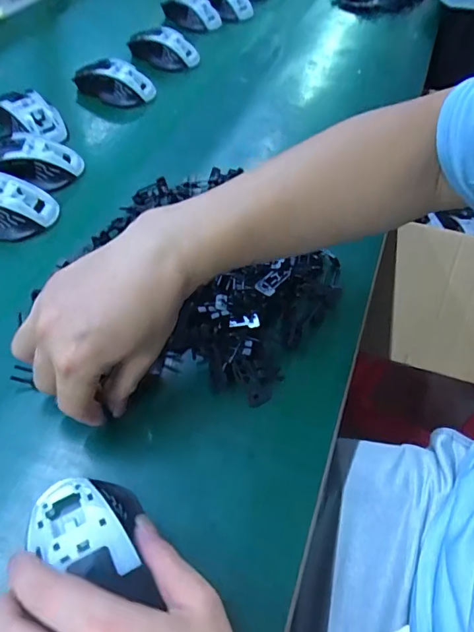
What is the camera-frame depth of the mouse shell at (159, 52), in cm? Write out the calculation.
Edge pixels: (135, 33), (197, 66)
Actual size parallel to the image plane ≈ 11.7 cm
Size in the image = sqrt((197 - 135)^2 + (66 - 33)^2) = 70 px
Focal length ≈ 440 px
Depth = focal length * actual size / size in the image = 440 * 11.7 / 70 = 73.5 cm
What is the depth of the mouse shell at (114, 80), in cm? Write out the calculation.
Edge pixels: (80, 67), (154, 99)
Actual size parallel to the image plane ≈ 11.7 cm
Size in the image = sqrt((154 - 80)^2 + (99 - 67)^2) = 81 px
Depth = focal length * actual size / size in the image = 440 * 11.7 / 81 = 63.6 cm
